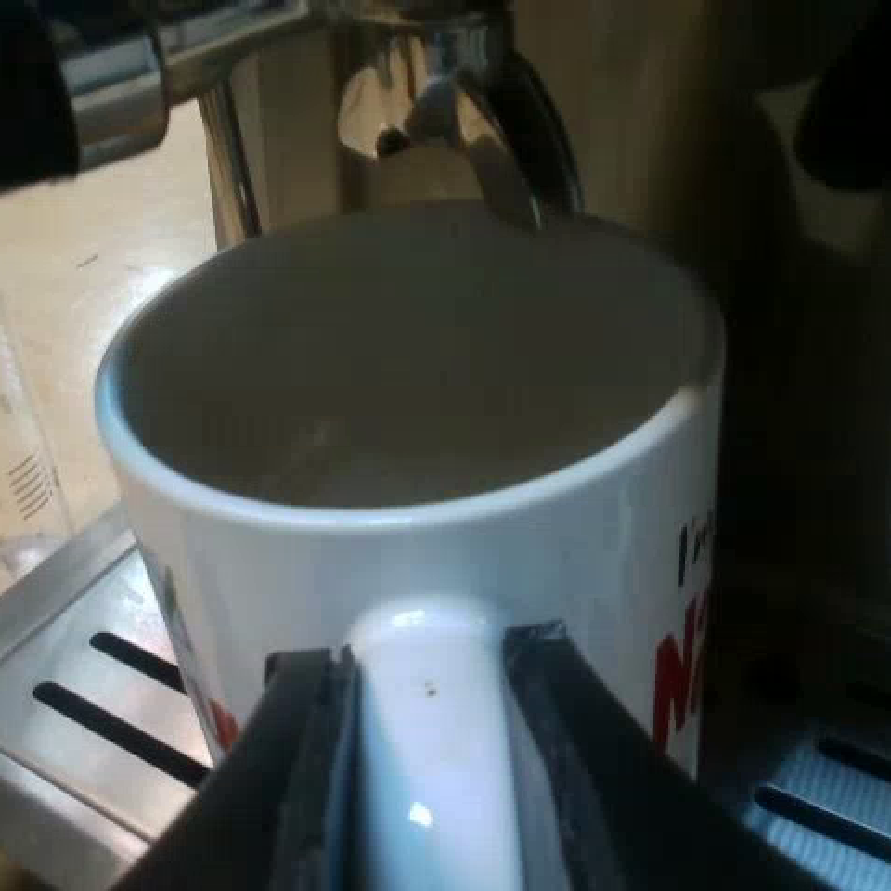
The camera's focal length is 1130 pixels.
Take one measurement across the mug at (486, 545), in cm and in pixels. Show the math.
Real span ≈ 7.6 cm
Opposite edges: (142, 545), (710, 545)
Span in the image = 710 − 142 = 568 px
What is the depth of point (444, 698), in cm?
10.7
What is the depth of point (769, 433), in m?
0.221
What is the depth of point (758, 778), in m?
0.207
